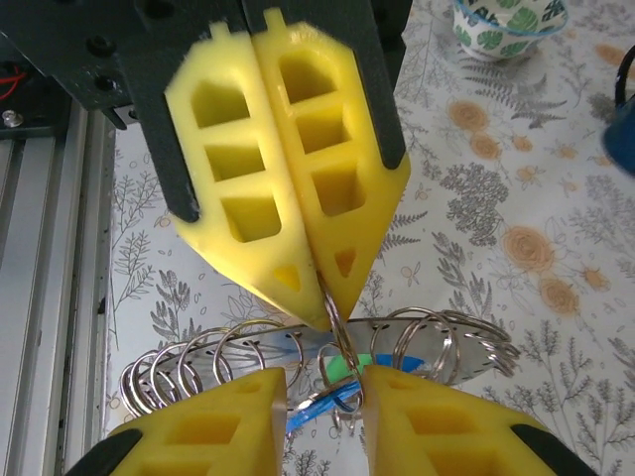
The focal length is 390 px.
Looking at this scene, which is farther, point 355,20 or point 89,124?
point 89,124

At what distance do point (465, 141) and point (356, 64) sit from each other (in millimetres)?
309

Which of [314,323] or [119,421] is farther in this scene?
[119,421]

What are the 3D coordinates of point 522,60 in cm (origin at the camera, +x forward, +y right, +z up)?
(43.0, 22.7, 19.9)

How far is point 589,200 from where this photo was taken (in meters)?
0.336

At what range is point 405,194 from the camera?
318 mm

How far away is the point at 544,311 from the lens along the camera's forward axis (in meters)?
0.278

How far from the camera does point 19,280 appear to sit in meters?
0.251

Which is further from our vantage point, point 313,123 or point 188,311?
point 188,311

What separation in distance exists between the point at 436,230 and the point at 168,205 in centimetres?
25.7

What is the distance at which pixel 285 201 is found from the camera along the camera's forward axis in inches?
3.10

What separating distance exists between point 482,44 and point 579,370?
312mm

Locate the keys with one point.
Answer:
[342,370]

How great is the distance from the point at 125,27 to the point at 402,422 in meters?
0.099

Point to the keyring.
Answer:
[442, 342]

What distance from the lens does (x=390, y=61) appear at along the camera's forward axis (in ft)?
0.414

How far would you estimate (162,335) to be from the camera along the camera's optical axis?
9.55 inches

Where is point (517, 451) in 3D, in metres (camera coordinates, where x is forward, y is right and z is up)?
(0.056, 0.029, -0.031)

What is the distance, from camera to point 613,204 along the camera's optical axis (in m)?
0.336
